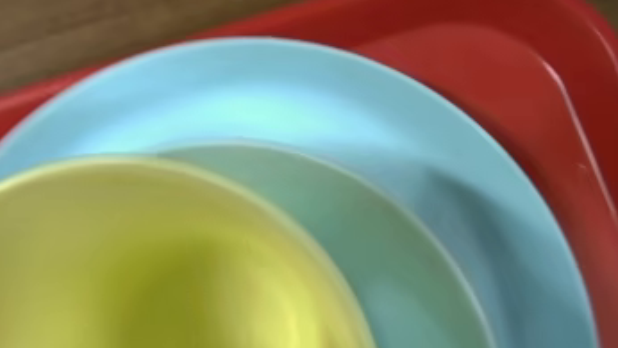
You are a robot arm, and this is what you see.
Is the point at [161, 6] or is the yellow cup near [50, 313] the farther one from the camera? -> the point at [161, 6]
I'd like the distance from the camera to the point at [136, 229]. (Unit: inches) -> 4.0 inches
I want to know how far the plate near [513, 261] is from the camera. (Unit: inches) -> 6.3 inches
